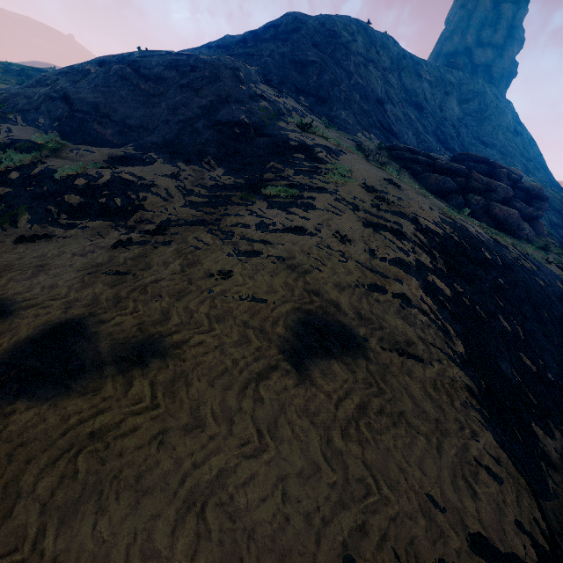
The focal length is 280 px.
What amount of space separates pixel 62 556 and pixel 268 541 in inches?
65.3

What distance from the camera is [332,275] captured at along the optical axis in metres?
6.36

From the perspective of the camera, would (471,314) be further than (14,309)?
Yes

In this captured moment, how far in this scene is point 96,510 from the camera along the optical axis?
2.50 meters

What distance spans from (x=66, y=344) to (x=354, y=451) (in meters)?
4.23

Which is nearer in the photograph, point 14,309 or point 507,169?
point 14,309

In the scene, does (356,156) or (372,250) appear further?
(356,156)

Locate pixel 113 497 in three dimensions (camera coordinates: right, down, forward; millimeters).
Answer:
(-1539, 1984, 2586)

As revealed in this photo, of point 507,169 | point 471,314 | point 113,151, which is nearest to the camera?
point 471,314

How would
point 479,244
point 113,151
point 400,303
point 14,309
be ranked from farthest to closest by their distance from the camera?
point 113,151 > point 479,244 > point 400,303 > point 14,309

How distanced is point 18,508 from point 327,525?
2.77m

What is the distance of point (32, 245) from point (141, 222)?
2.73 m

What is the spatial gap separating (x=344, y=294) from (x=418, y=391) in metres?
2.26

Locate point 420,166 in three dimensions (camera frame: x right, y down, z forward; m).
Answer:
(9.57, -7.93, 19.45)

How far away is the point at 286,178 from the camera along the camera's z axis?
11.2 m

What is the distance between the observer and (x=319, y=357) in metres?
4.44

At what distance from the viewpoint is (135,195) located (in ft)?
32.4

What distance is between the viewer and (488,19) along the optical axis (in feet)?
191

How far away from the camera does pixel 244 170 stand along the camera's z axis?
40.7 ft

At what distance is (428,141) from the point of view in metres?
33.2

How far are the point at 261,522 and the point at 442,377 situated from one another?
3.73 metres

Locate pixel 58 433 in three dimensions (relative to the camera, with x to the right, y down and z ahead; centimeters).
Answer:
(-238, 162, 301)

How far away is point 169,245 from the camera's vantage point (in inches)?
283
